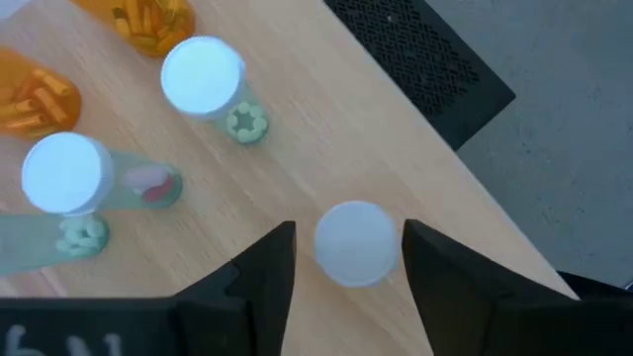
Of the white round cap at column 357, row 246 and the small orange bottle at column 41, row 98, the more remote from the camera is the small orange bottle.
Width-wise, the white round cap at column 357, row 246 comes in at 2.4 cm.
